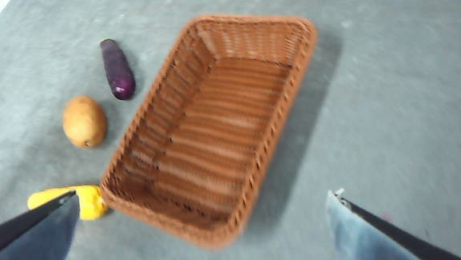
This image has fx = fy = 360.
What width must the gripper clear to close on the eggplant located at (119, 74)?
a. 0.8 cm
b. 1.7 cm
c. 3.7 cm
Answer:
c.
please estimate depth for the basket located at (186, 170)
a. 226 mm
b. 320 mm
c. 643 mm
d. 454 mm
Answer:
d.
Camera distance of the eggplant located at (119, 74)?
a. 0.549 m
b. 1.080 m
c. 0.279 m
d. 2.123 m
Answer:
a.
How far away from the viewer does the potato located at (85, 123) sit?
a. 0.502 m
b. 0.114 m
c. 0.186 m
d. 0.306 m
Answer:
a.
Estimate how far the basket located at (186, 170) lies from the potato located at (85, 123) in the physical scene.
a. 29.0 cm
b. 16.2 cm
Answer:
b.
